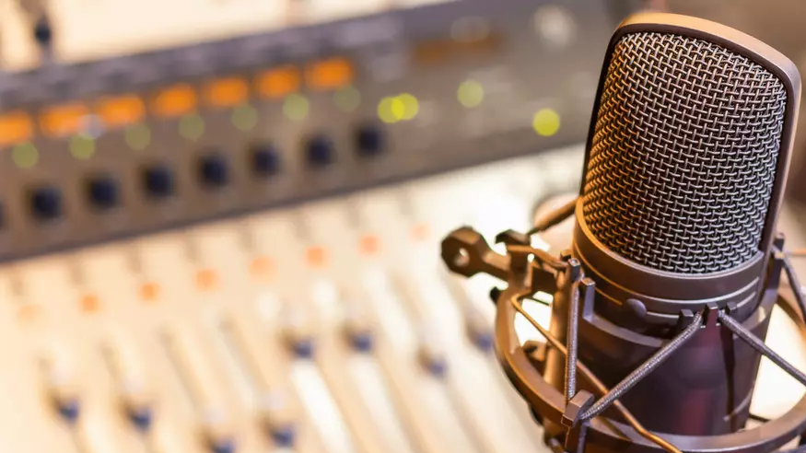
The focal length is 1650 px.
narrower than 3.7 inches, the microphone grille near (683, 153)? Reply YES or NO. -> YES
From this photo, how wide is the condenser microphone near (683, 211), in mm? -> 52 millimeters
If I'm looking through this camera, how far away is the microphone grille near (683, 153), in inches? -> 16 inches
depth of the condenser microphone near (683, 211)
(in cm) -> 42 centimeters
